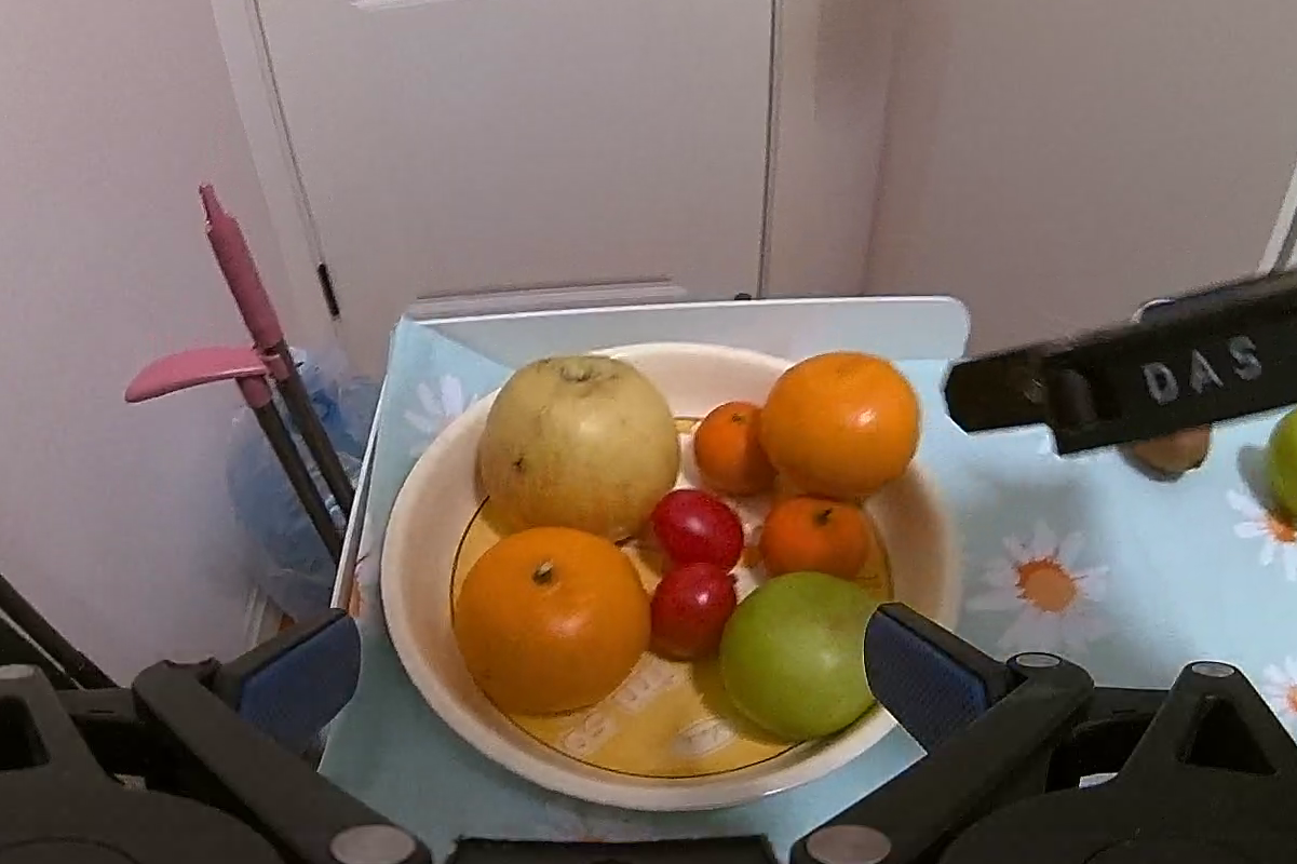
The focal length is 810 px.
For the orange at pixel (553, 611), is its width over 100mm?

no

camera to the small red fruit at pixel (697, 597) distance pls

~256mm

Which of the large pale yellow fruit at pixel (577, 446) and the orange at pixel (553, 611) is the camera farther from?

the large pale yellow fruit

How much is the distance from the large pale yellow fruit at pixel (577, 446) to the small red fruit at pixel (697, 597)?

~64mm

